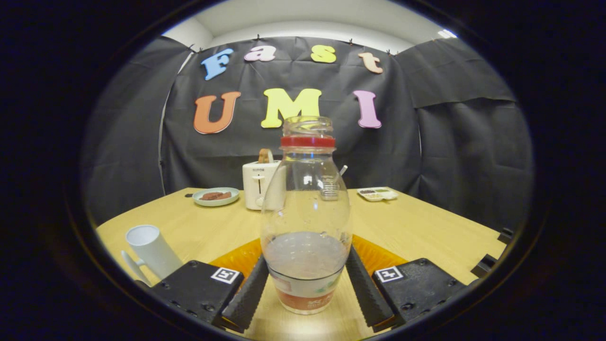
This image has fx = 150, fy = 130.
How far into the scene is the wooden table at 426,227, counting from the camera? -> around 28.3 cm
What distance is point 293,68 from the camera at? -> around 74.3 cm
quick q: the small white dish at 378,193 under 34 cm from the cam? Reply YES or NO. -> NO
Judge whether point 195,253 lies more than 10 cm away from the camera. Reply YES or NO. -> YES
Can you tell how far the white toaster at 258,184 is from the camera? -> around 41.1 cm
